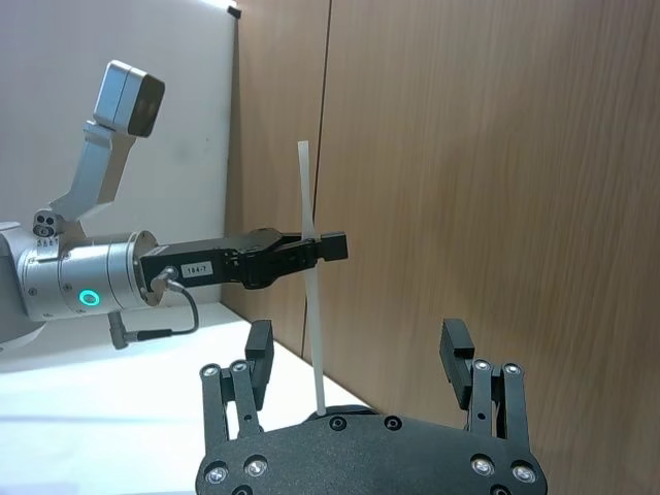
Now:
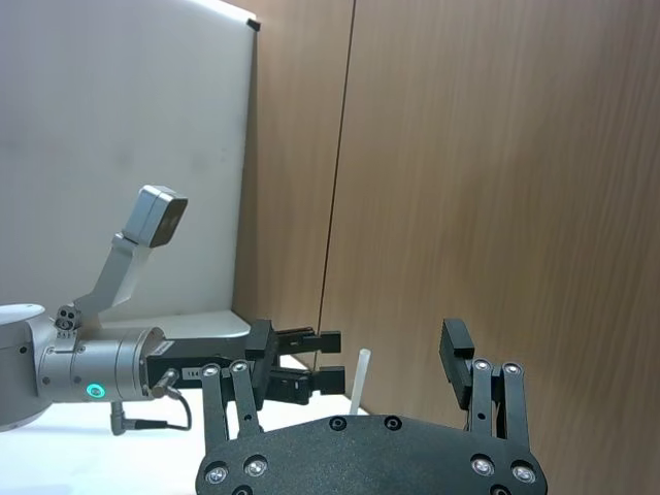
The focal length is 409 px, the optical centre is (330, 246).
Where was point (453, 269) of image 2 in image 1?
[433, 247]
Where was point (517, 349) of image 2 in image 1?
[497, 324]
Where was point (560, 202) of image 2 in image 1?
[536, 173]
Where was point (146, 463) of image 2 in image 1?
[127, 449]
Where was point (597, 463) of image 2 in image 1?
[576, 434]
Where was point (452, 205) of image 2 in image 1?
[431, 183]
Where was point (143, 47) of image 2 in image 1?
[122, 36]
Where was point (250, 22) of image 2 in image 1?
[230, 9]
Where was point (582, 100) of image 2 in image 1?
[555, 69]
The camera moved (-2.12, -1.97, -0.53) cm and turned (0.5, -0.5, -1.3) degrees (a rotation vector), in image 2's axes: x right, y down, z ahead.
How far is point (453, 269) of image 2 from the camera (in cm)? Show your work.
Same point in image 1: (433, 247)
Lens distortion: small
With the camera's turn undone = (433, 247) rotated by (-0.5, 0.5, 1.3) degrees = (437, 253)
Disparity in x = 437 - 453 = -16 px
Pixels from centre = 437 - 330 = 107 px
Depth = (focal length · move right - pixels from centre · move ahead) / disparity = (409 · (-2.12) - 107 · (-0.53)) / (-16) = (-867.08 - (-56.71)) / (-16) = -810.37 / (-16) = 50.6 cm
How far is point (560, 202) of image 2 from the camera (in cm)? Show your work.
Same point in image 1: (536, 173)
Lens distortion: small
With the camera's turn undone = (536, 173) rotated by (-0.5, 0.5, 1.3) degrees = (542, 181)
Disparity in y = 181 - 202 = -21 px
Pixels from centre = 181 - 246 = -65 px
Depth = (focal length · move down - pixels from centre · move ahead) / disparity = (409 · (-1.97) - (-65) · (-0.53)) / (-21) = (-805.73 - 34.45) / (-21) = -840.18 / (-21) = 40.0 cm
